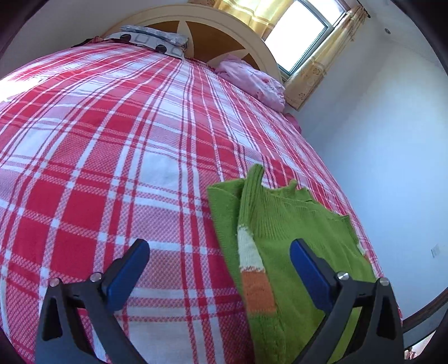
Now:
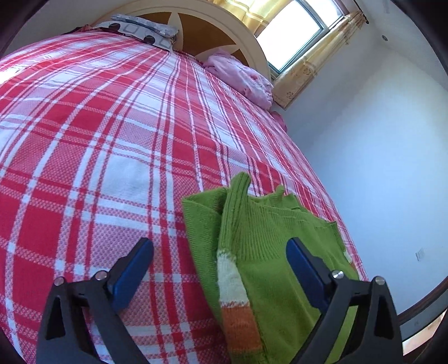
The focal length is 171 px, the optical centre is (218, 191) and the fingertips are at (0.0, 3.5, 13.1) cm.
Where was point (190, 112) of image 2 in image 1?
[208, 116]
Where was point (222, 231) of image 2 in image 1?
[241, 211]
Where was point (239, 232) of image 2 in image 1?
[255, 213]
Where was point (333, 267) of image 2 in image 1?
[342, 264]
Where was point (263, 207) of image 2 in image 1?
[277, 197]
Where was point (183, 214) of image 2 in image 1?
[208, 200]
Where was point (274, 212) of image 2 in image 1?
[287, 202]
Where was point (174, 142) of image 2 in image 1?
[196, 142]
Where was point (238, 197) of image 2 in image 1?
[254, 184]
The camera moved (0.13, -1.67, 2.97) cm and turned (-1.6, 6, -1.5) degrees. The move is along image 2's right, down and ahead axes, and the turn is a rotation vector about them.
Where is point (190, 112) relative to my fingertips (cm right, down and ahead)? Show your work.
Match in image 1: (208, 116)
Lens distortion: small
With the camera's turn undone = (208, 116) rotated by (1.6, -6, 1.5) degrees = (192, 109)
Disparity in y = 109 - 112 = -3 px, too small to triangulate
Estimated depth ≈ 30.0 cm
Right of the camera ≈ -5.3 cm
Down from the camera ≈ -15.1 cm
Offset = (right, down, depth) - fingertips = (-5.3, -15.1, 30.0) - (0.0, 3.5, 13.1) = (-5.3, -18.6, 16.9) cm
Between the fingers? no
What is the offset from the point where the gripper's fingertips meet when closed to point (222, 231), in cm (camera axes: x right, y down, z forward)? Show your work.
Match in image 1: (241, 211)
Lens distortion: small
With the camera's turn undone = (241, 211) rotated by (1.6, -6, 1.5) degrees = (222, 206)
Disparity in y = 206 - 231 = -25 px
Pixels from centre = 206 - 191 = 15 px
Depth = (focal length * move down - pixels from centre * move ahead) / disparity = (171 * (-1.67) - 15 * 2.97) / (-25) = (-285.57 - 44.55) / (-25) = -330.12 / (-25) = 13.2 cm
Right of the camera = (x - centre x) * depth / focal length = (222 - 218) * 13.2 / 171 = 0.3 cm
Down from the camera = (y - centre y) * depth / focal length = (231 - 191) * 13.2 / 171 = 3.1 cm
Offset = (right, down, depth) - fingertips = (0.3, 3.1, 13.2) - (0.0, 3.5, 13.1) = (0.3, -0.4, 0.1) cm
Between the fingers? yes
